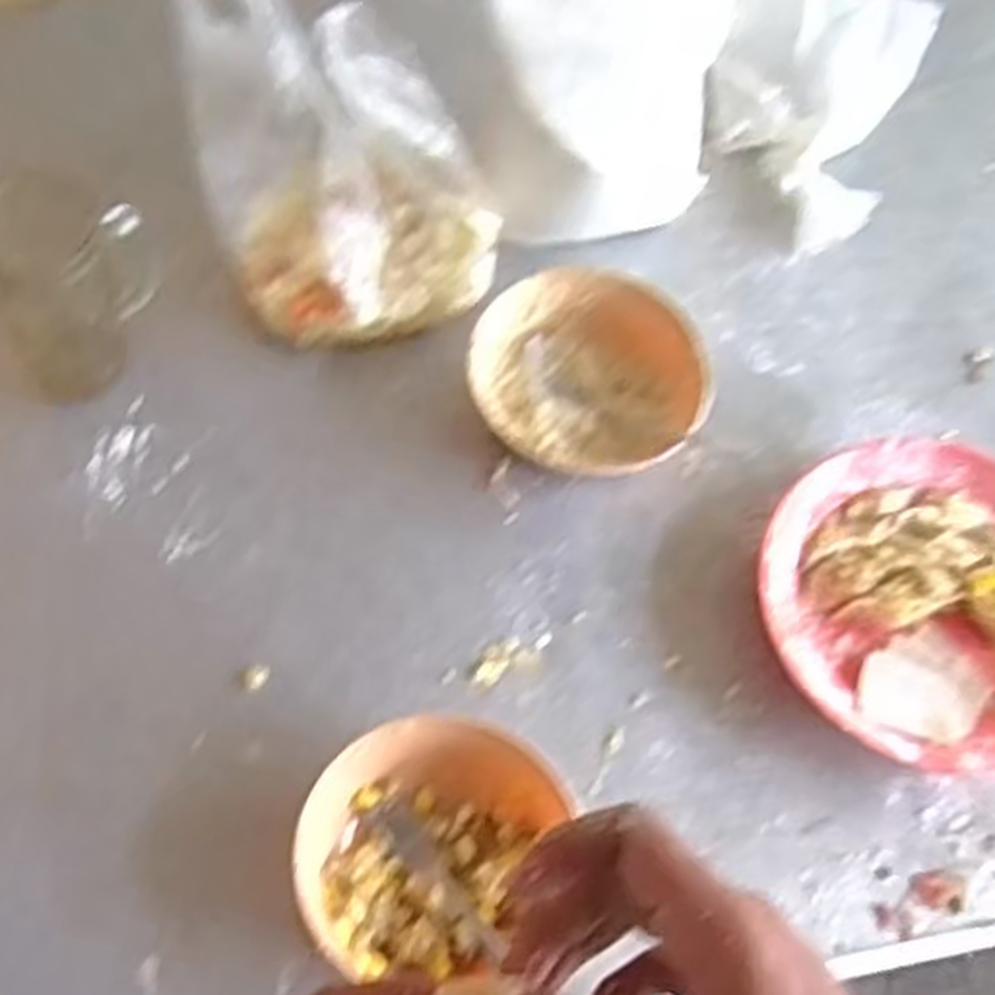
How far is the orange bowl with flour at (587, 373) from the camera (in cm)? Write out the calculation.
Edges: (464, 371), (711, 371)
Actual size ≈ 15.6 cm
Size in pixels = 711 - 464 = 247 px
Focal length ≈ 1100 px
Distance from the camera = focal length · actual size / size in pixels = 1100 · 15.6 / 247 = 69.5 cm
